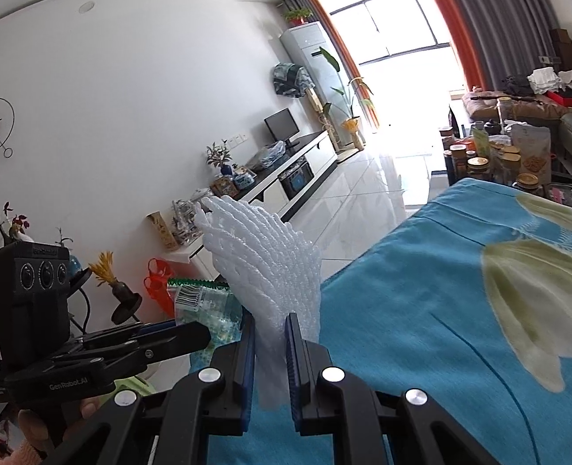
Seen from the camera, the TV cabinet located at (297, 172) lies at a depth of 2.2 m.
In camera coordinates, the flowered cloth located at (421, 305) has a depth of 0.2 m.
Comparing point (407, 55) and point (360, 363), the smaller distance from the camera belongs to point (360, 363).
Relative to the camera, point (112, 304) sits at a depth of 1.4 m.
